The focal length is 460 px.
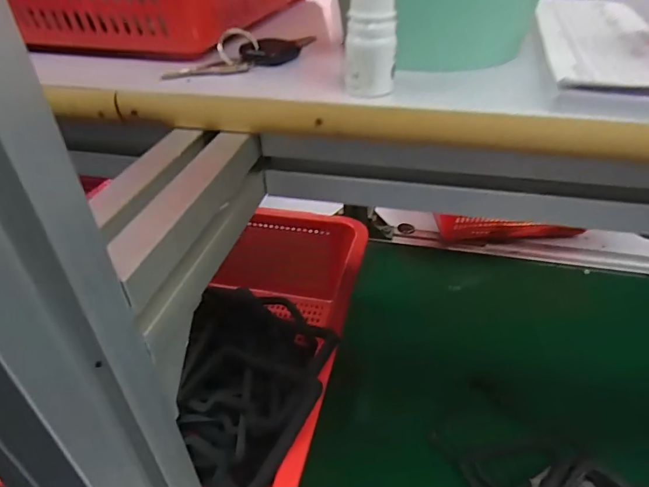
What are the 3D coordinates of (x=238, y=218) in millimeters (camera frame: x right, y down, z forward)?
(-40, -12, 218)

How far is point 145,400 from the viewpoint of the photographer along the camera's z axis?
0.527ft

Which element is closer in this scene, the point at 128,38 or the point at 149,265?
the point at 149,265

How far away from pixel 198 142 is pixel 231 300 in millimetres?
400

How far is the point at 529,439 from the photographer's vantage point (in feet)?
2.504

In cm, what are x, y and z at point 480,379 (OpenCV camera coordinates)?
(27.4, 23.8, 81.1)

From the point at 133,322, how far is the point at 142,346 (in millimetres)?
12

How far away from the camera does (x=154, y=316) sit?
0.522 feet

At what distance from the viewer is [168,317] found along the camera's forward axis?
16.7cm

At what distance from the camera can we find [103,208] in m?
0.168

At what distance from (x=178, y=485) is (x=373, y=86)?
0.620ft

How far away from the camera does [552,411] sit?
76.9 cm

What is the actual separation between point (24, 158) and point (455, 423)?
0.834m

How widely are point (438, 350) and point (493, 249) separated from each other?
0.773ft

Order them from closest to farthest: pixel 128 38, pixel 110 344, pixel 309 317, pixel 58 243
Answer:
1. pixel 58 243
2. pixel 110 344
3. pixel 128 38
4. pixel 309 317

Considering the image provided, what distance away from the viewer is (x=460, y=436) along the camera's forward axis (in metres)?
0.796

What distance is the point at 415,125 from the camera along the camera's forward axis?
19.8cm

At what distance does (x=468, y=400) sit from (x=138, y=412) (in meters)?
0.753

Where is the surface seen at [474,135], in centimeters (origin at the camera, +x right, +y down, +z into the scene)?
(6.3, -4.5, 19.5)

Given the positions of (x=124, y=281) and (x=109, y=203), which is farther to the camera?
(x=109, y=203)

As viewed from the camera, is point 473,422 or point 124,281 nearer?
point 124,281

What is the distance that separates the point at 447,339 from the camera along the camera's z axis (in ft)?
2.782

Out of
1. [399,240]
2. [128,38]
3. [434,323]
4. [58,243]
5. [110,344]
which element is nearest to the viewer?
[58,243]
